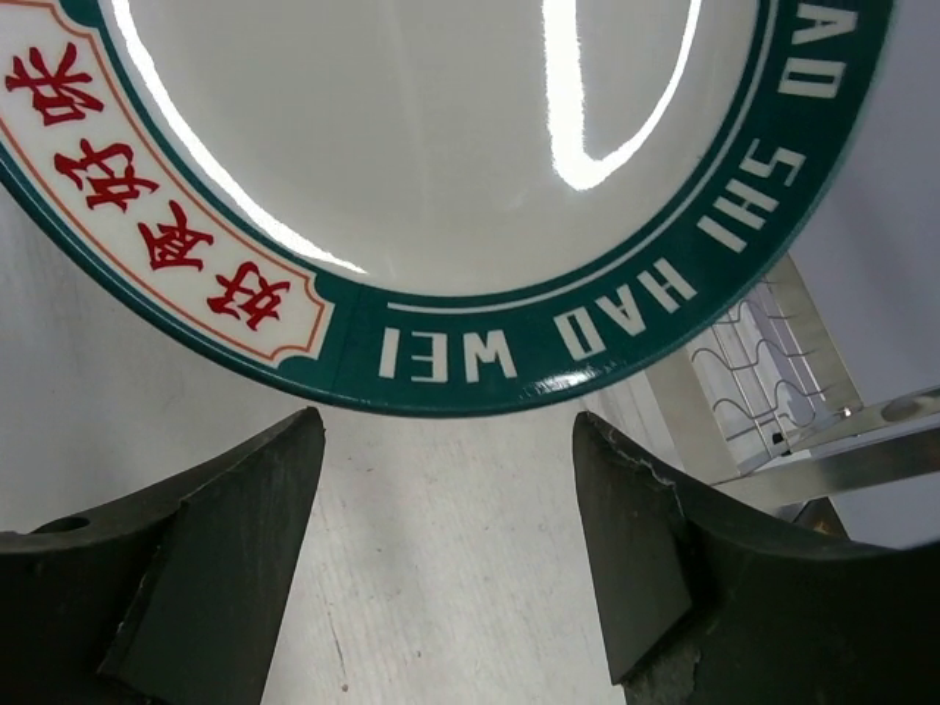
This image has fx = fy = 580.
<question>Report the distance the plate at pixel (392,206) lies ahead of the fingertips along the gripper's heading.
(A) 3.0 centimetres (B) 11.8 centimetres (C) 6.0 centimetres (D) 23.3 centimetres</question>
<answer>(A)</answer>
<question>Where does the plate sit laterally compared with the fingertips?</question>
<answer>left by 1.2 centimetres</answer>
